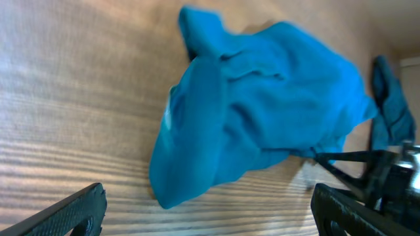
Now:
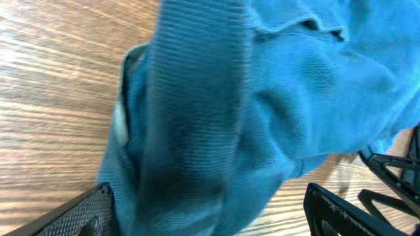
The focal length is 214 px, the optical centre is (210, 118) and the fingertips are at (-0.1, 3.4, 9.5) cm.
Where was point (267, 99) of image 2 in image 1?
[238, 109]
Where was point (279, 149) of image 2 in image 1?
[249, 139]
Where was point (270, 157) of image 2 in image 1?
[244, 142]
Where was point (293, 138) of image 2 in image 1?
[257, 134]
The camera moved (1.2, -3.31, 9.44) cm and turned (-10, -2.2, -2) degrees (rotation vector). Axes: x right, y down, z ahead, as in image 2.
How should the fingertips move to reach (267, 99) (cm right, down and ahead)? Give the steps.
In image 1: (238, 109)
Lens distortion: small
With the camera's turn undone = (238, 109) rotated by (10, 2.2, 2) degrees = (248, 72)
Shift in y = 72 - 99 = -27 px
Pixels from centre = 72 - 118 = -46 px
Depth = (focal length * move down - pixels from centre * move ahead) / shift = (214 * (-3.31) - (-46) * 9.44) / (-27) = (-708.34 - (-434.24)) / (-27) = -274.1 / (-27) = 10.2 cm
Right of the camera = (x - centre x) * depth / focal length = (267 - 210) * 10.2 / 214 = 2.7 cm
Down from the camera = (y - centre y) * depth / focal length = (99 - 118) * 10.2 / 214 = -0.9 cm
From the fingertips = (right, down, depth) - fingertips = (2.7, -0.9, 10.2) - (-0.1, 3.4, 9.5) = (2.8, -4.3, 0.7) cm
Between the fingers? no
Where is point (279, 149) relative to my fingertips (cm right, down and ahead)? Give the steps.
In image 1: (249, 139)
Lens distortion: small
With the camera's turn undone = (249, 139) rotated by (10, 2.2, 2) degrees = (257, 103)
Shift in y = 103 - 149 = -46 px
Pixels from centre = 103 - 118 = -15 px
Depth = (focal length * move down - pixels from centre * move ahead) / shift = (214 * (-3.31) - (-15) * 9.44) / (-46) = (-708.34 - (-141.6)) / (-46) = -566.74 / (-46) = 12.3 cm
Right of the camera = (x - centre x) * depth / focal length = (279 - 210) * 12.3 / 214 = 4.0 cm
Down from the camera = (y - centre y) * depth / focal length = (149 - 118) * 12.3 / 214 = 1.8 cm
From the fingertips = (right, down, depth) - fingertips = (4.0, 1.8, 12.3) - (-0.1, 3.4, 9.5) = (4.1, -1.6, 2.8) cm
Between the fingers? no
